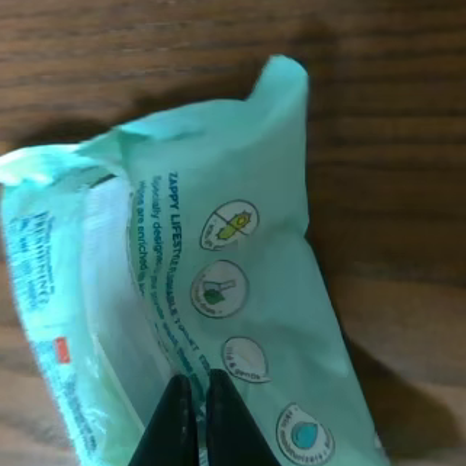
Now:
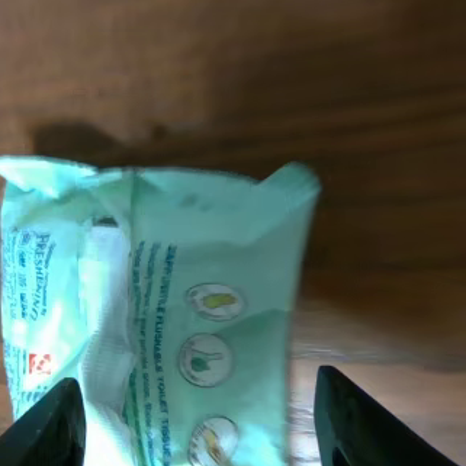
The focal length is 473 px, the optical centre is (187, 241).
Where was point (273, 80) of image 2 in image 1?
[396, 78]
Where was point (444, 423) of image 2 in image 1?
out of view
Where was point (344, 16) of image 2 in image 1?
out of view
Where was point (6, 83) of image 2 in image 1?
[87, 45]
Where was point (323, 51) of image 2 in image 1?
[455, 52]
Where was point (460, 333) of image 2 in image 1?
out of view
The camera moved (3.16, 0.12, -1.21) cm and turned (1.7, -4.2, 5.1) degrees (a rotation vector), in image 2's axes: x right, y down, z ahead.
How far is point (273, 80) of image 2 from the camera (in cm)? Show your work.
In image 1: (396, 78)
Lens distortion: small
Corrected for the turn = (396, 78) rotated by (-1.7, 4.2, -5.1) degrees = (421, 68)
Parallax in x = 421 - 273 = 148 px
Pixels from centre = 421 - 187 = 234 px
Depth = (focal length * move right - pixels from centre * move ahead) / parallax = (473 * 3.16 - 234 * (-1.21)) / 148 = (1494.68 - (-283.14)) / 148 = 1777.82 / 148 = 12.0 cm
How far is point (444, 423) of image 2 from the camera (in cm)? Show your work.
In image 1: out of view, so can't triangulate
Estimated depth ~ 11.7 cm
